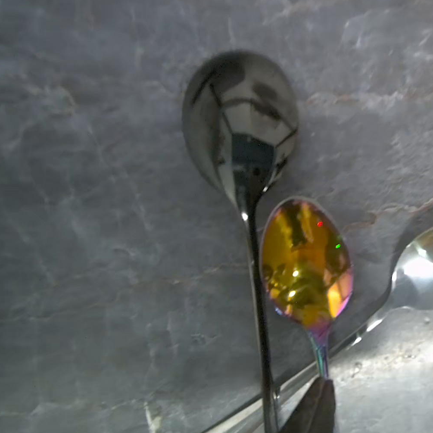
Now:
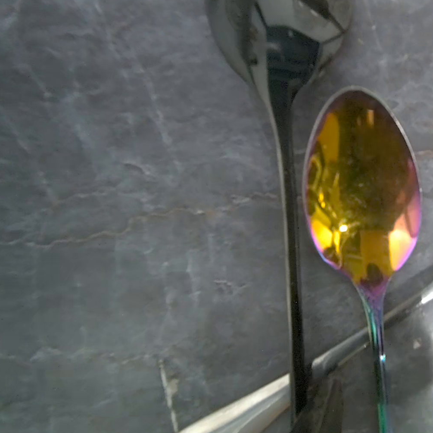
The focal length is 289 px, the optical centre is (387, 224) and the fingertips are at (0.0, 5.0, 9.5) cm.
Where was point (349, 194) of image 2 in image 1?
[296, 265]
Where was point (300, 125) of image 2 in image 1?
[258, 209]
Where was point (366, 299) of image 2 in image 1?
[314, 339]
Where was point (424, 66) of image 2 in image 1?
[352, 161]
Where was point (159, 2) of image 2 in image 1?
[140, 124]
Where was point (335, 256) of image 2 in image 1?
[288, 310]
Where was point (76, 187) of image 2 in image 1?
[72, 270]
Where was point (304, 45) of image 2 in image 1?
[260, 148]
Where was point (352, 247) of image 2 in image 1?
[300, 303]
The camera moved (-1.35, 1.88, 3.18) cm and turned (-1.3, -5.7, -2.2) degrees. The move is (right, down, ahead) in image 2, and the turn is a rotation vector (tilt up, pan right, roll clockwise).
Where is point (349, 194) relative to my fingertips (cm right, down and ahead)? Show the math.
Match in image 1: (296, 265)
Lens distortion: small
Corrected for the turn = (296, 265) rotated by (1.3, 5.7, 2.2) degrees = (326, 254)
Shift in y = 254 − 194 = 60 px
Pixels from centre = 254 − 224 = 30 px
Depth = (focal length × move down − pixels from centre × move ahead) ÷ shift = (289 × 1.88 − 30 × 3.18) ÷ 60 = (543.32 − 95.4) ÷ 60 = 447.92 ÷ 60 = 7.5 cm
Right of the camera = (x − centre x) × depth ÷ focal length = (349 − 387) × 7.5 ÷ 289 = -1.0 cm
Down from the camera = (y − centre y) × depth ÷ focal length = (194 − 224) × 7.5 ÷ 289 = -0.8 cm
From the fingertips = (right, down, depth) − fingertips = (-1.0, -0.8, 7.5) − (0.0, 5.0, 9.5) = (-1.0, -5.8, -2.0) cm
Between the fingers? no
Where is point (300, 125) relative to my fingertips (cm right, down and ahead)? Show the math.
Match in image 1: (258, 209)
Lens distortion: small
Corrected for the turn = (258, 209) rotated by (1.3, 5.7, 2.2) degrees = (292, 199)
Shift in y = 199 − 125 = 74 px
Pixels from centre = 199 − 224 = -25 px
Depth = (focal length × move down − pixels from centre × move ahead) ÷ shift = (289 × 1.88 − (-25) × 3.18) ÷ 74 = (543.32 − (-79.5)) ÷ 74 = 622.82 ÷ 74 = 8.4 cm
Right of the camera ≈ -2.5 cm
Down from the camera ≈ -2.7 cm
From the fingertips = (right, down, depth) − fingertips = (-2.5, -2.7, 8.4) − (0.0, 5.0, 9.5) = (-2.5, -7.7, -1.1) cm
Between the fingers? no
